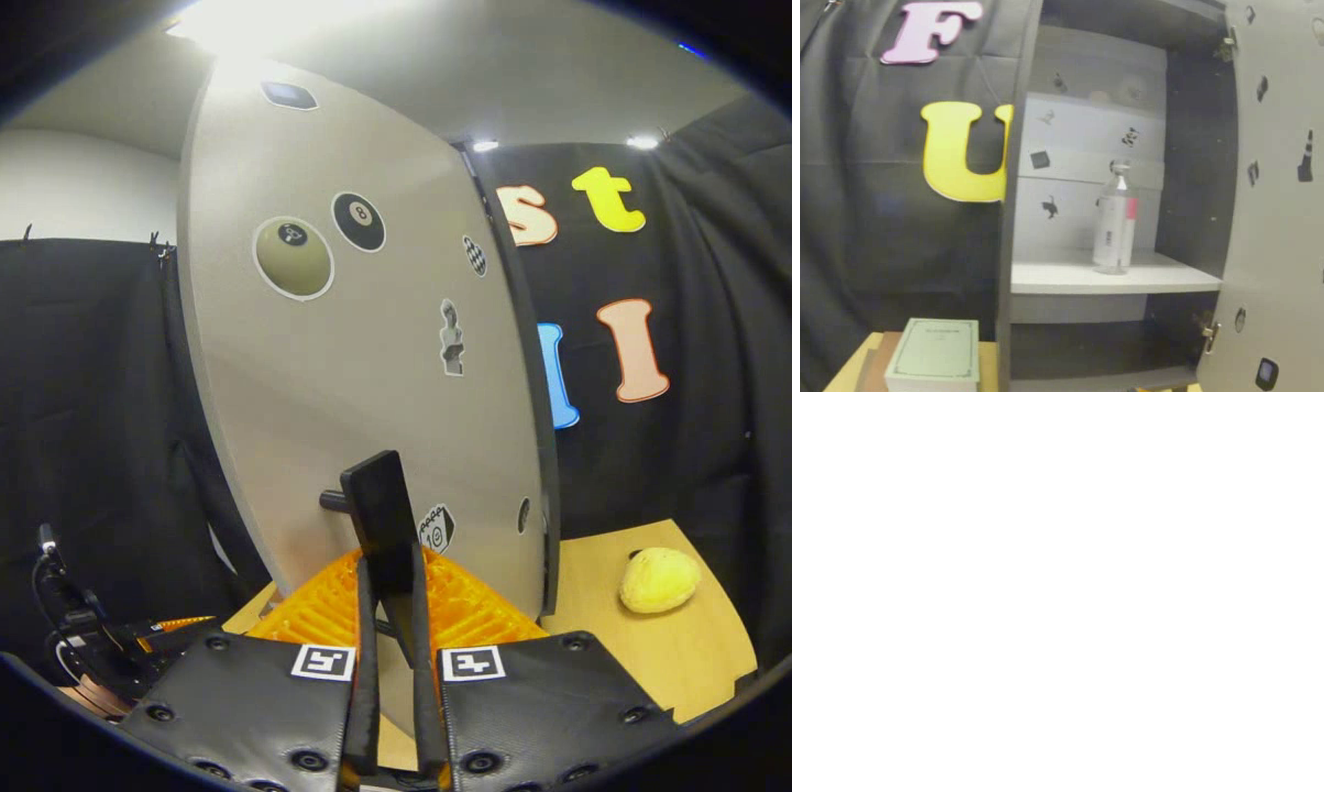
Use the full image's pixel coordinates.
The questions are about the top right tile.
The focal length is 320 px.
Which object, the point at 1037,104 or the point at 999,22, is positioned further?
the point at 999,22

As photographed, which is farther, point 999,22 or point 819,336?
point 999,22

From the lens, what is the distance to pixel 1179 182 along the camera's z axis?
694 mm

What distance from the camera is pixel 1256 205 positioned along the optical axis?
433mm

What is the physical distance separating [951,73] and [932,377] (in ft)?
3.079

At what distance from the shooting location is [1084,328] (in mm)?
674

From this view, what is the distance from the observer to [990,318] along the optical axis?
0.850 metres

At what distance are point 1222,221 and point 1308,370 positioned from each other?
1.104ft

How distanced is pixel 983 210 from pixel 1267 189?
0.705 metres

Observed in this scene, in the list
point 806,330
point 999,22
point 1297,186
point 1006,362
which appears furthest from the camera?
point 999,22

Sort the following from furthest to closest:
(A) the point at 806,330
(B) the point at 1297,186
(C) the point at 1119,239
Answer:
(A) the point at 806,330
(C) the point at 1119,239
(B) the point at 1297,186

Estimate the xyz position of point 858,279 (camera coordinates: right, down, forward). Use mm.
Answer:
(-596, 253, 739)

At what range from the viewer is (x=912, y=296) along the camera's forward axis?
0.788 metres

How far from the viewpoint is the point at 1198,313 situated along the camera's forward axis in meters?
0.532

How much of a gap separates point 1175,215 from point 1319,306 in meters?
0.438

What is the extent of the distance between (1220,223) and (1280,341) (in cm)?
27.3

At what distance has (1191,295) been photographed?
1.857 feet

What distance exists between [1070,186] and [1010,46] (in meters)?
0.640

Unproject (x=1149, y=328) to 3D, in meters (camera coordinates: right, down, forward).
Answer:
(0.219, 0.365, 0.681)

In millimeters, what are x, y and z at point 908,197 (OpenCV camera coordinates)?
(-429, -10, 803)

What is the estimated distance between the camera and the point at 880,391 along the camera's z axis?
397mm

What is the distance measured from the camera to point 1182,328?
56.9cm

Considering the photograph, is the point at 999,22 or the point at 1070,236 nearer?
the point at 1070,236
